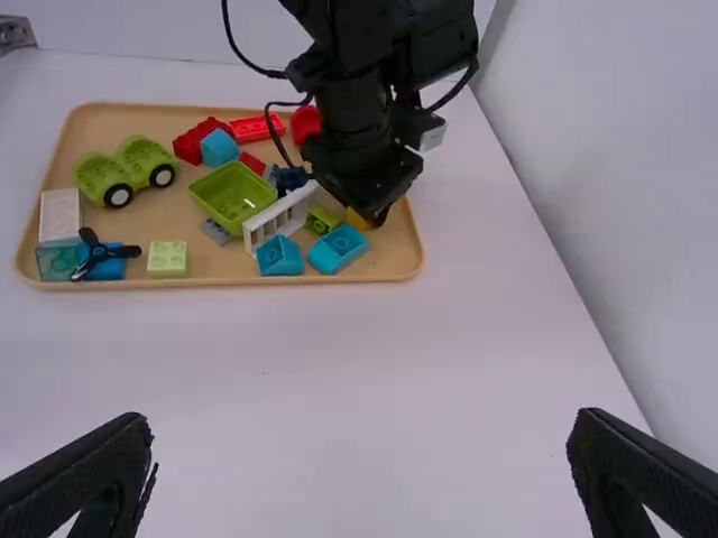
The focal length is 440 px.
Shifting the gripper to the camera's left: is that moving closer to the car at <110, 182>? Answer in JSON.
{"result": "yes"}
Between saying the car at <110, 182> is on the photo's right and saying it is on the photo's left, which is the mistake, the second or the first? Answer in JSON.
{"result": "the first"}
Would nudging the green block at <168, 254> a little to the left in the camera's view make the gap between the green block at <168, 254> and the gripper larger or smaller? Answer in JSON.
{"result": "larger"}
